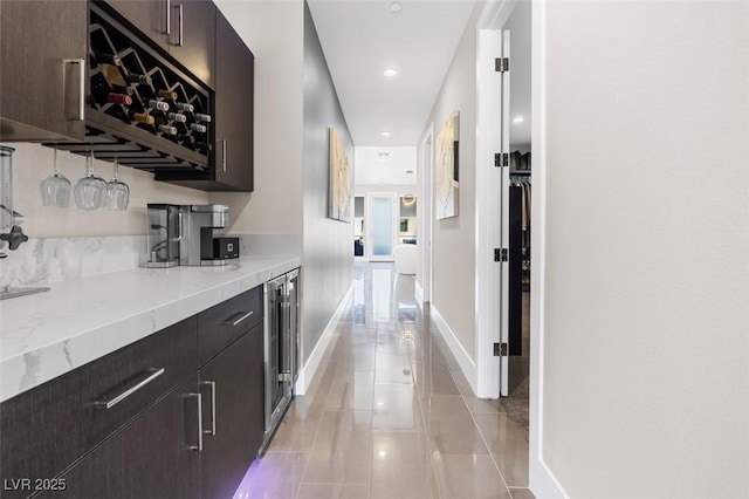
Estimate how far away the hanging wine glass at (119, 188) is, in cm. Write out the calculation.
Endpoints: (116, 158), (115, 210)
Physical size ≈ 20.3 cm
Apparent size = √((116 - 115)² + (210 - 158)²) = 52 px
Focal length ≈ 380 px
Distance = focal length · physical size / apparent size = 380 · 20.3 / 52 = 148.3 cm
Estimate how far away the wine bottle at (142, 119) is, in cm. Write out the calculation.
Endpoints: (132, 117), (155, 119)
Physical size ≈ 8.6 cm
Apparent size = √((155 - 132)² + (119 - 117)²) = 23 px
Distance = focal length · physical size / apparent size = 380 · 8.6 / 23 = 142.1 cm
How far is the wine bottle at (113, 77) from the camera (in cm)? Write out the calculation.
Endpoints: (101, 65), (127, 85)
Physical size ≈ 11.7 cm
Apparent size = √((127 - 101)² + (85 - 65)²) = 33 px
Distance = focal length · physical size / apparent size = 380 · 11.7 / 33 = 134.7 cm
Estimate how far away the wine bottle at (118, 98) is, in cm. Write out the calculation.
Endpoints: (107, 96), (132, 100)
Physical size ≈ 8.2 cm
Apparent size = √((132 - 107)² + (100 - 96)²) = 25 px
Distance = focal length · physical size / apparent size = 380 · 8.2 / 25 = 124.6 cm
